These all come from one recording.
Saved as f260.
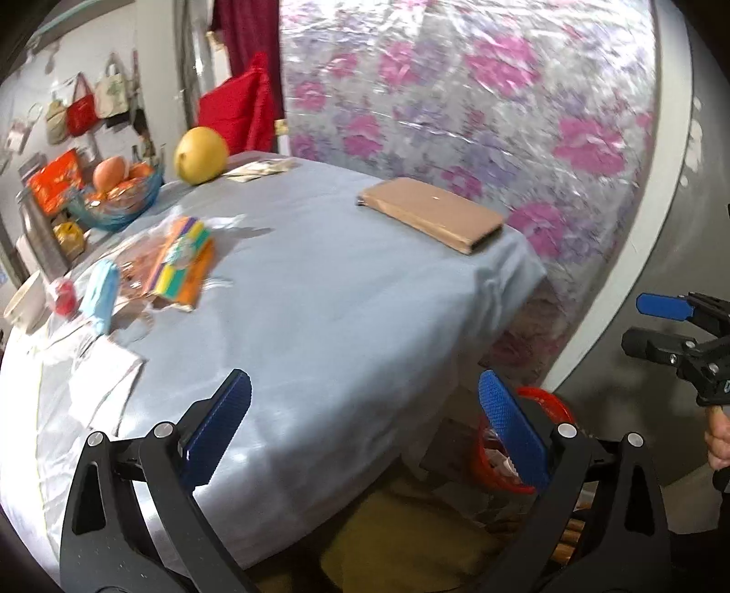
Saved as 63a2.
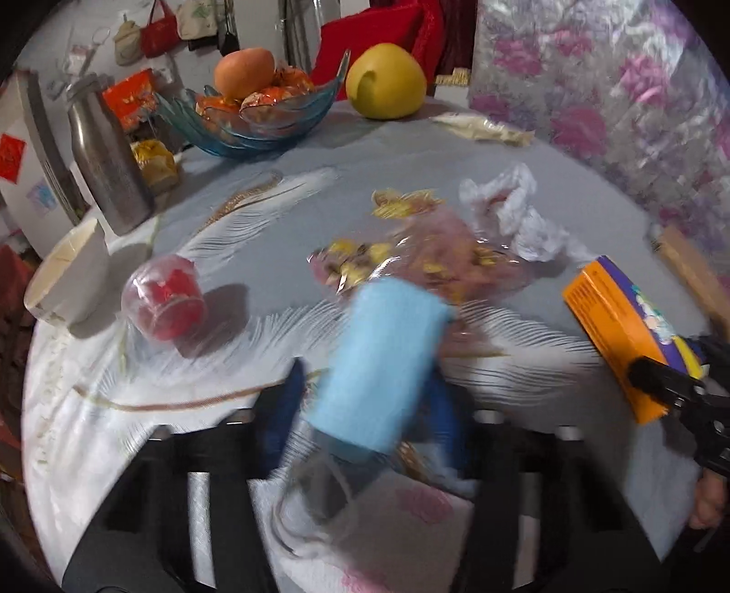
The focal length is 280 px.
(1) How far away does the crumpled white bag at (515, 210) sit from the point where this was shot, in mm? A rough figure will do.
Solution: 144
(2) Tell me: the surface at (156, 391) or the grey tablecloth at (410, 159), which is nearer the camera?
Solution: surface at (156, 391)
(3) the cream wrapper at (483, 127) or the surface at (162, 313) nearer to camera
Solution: surface at (162, 313)
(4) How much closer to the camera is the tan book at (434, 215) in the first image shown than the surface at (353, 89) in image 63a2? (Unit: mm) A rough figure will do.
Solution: 56
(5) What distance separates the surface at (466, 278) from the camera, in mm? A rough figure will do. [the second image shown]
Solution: 149
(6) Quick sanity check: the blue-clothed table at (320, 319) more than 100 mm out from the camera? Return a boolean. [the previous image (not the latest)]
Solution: true
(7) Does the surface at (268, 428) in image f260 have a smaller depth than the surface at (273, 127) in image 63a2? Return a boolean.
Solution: true
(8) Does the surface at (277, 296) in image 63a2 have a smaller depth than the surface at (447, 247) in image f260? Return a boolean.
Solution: true
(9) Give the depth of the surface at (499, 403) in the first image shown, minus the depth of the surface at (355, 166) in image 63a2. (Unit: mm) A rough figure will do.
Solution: -189
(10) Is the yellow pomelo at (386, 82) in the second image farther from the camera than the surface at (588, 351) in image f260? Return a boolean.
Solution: false
